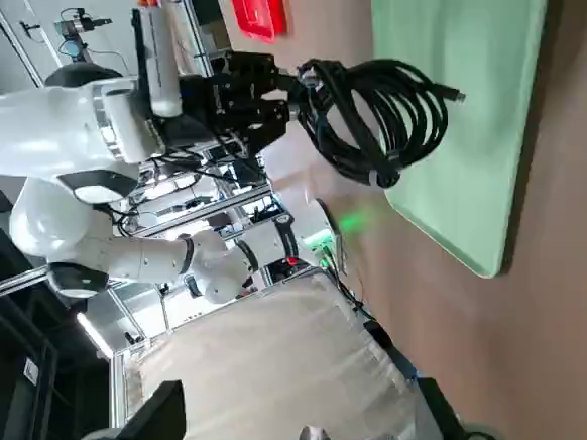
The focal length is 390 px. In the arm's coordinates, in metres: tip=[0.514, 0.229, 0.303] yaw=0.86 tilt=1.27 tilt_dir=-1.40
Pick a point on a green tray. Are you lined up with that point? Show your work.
Green tray: pixel (474, 45)
Going straight down, the gripper lands: right of the picture
Error right in the picture: about -0.243 m
Error up in the picture: about -0.044 m
Picture right, in the arm's axes = (cos(yaw), sin(yaw)) = (cos(0.86), sin(0.86)) = (0.652, 0.758)
Picture up, in the arm's axes = (-sin(yaw), cos(yaw)) = (-0.758, 0.652)
Move = error right * picture right + error up * picture up = -0.243 * (0.652, 0.758) + (-0.044) * (-0.758, 0.652) = (-0.125, -0.213) m
New position = tip + move = (0.514, 0.229) + (-0.125, -0.213) = (0.389, 0.016) m
Length of the move = sqrt((-0.125)^2 + (-0.213)^2) = 0.247 m
Lined up (within 0.02 m)? 0.247 >= 0.02, so no
